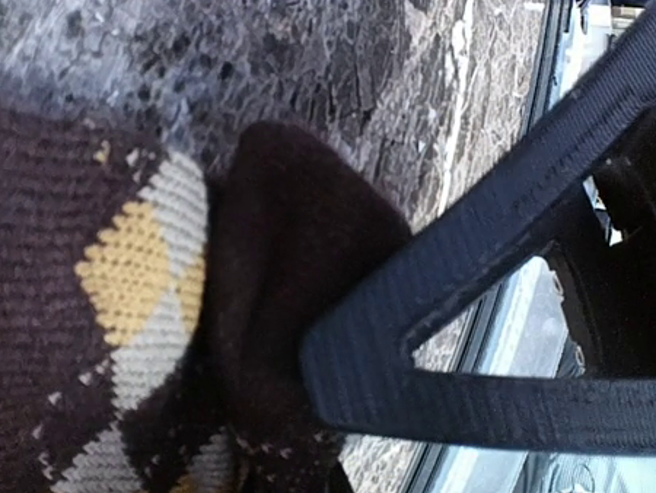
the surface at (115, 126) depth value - 6 cm
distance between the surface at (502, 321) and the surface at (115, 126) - 25 cm
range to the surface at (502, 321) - 27 cm
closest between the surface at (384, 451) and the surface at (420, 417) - the surface at (420, 417)
